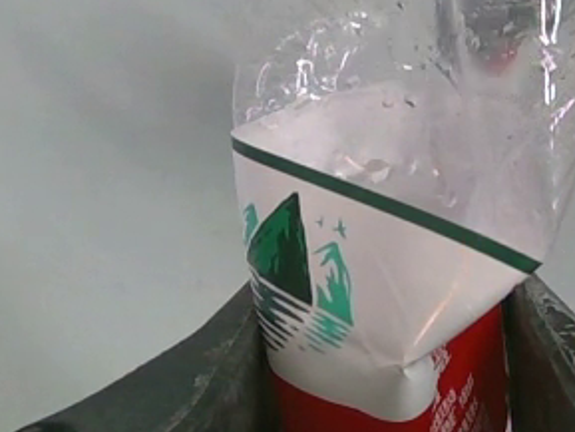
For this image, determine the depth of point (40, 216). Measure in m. Its depth is about 0.381 metres.
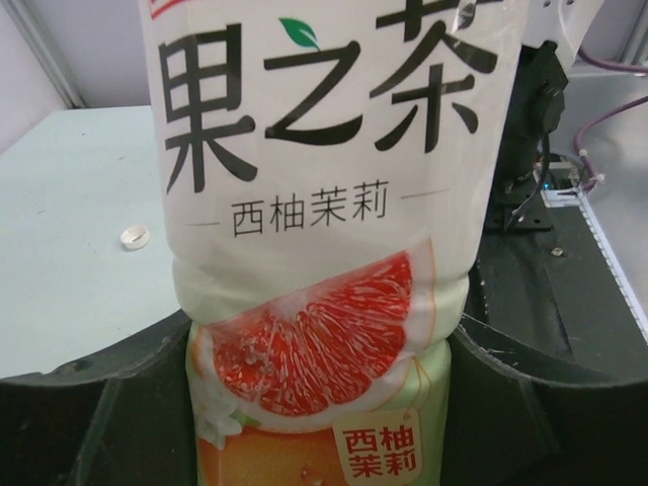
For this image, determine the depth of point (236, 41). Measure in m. Its depth is about 0.070 metres.
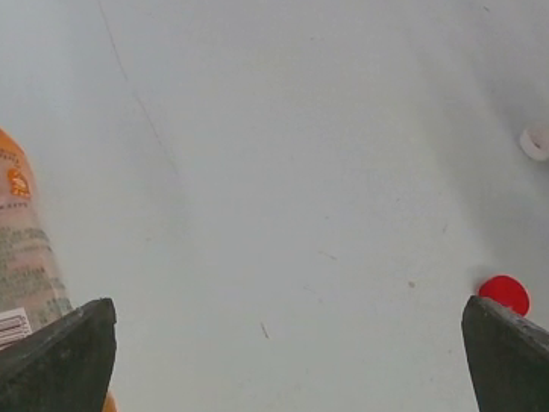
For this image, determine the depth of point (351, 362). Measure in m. Its depth is about 0.322 metres.
